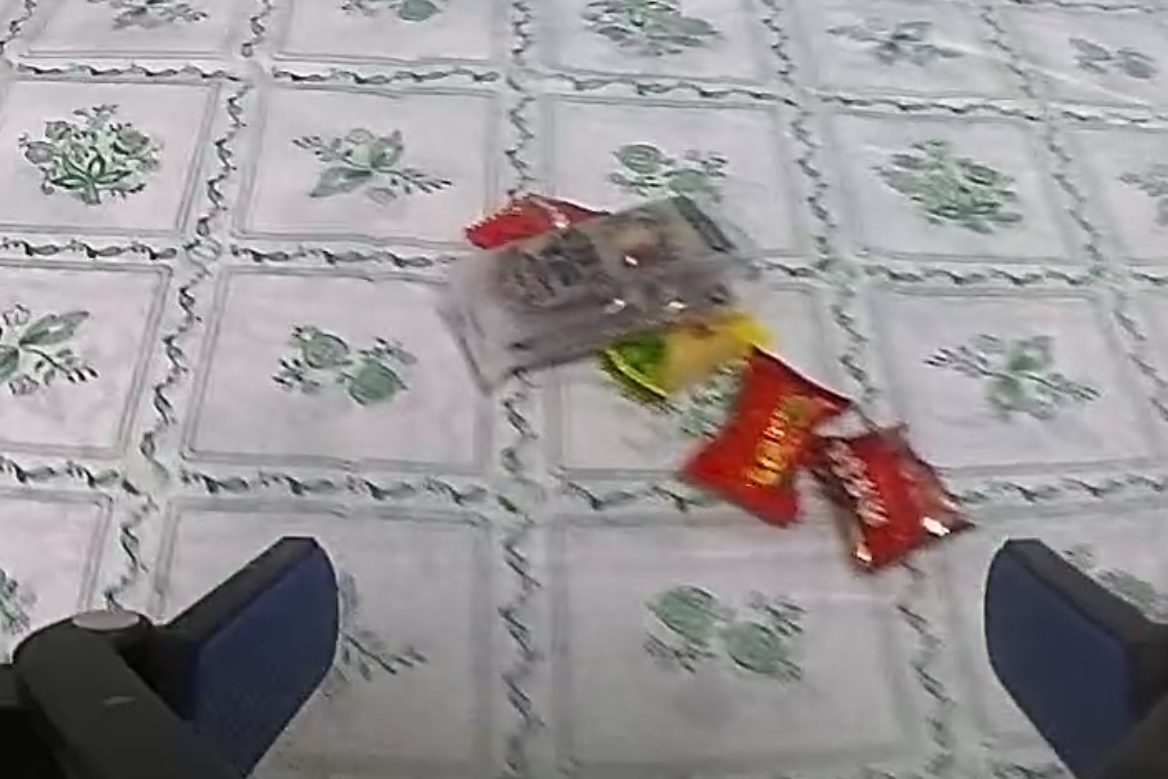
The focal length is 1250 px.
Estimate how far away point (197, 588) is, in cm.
28.8
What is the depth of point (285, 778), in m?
0.26
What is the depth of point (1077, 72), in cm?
50.1
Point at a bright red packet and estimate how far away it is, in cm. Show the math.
Pixel: (756, 453)
Edges: (734, 502), (799, 374)
Apparent size = sqrt((799 - 734)^2 + (502 - 374)^2) = 144 px
Actual size: about 4.0 cm
Distance = focal length * actual size / apparent size = 1250 * 4.0 / 144 = 34.7 cm
